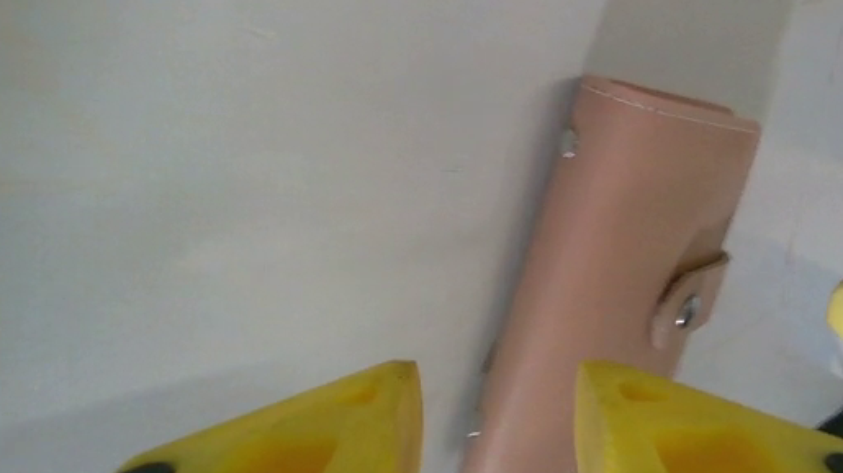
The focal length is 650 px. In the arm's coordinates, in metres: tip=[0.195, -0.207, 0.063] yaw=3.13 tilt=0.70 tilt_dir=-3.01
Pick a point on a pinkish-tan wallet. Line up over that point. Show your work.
Pinkish-tan wallet: at (626, 261)
Where the gripper would land: (344, 266)
Offset right in the picture ≈ 0.060 m
Offset up in the picture ≈ -0.012 m
Picture right, in the arm's axes = (cos(yaw), sin(yaw)) = (cos(3.13), sin(3.13)) = (-1.000, 0.012)
Picture up, in the arm's axes = (-sin(yaw), cos(yaw)) = (-0.012, -1.000)
Move = offset right * picture right + offset up * picture up = 0.060 * (-1.000, 0.012) + (-0.012) * (-0.012, -1.000) = (-0.060, 0.013) m
Target = tip + move = (0.195, -0.207) + (-0.060, 0.013) = (0.135, -0.194) m
Distance to move = sqrt((-0.060)^2 + 0.013^2) = 0.061 m
Lined up to begin with (within 0.02 m)? 0.061 >= 0.02, so no
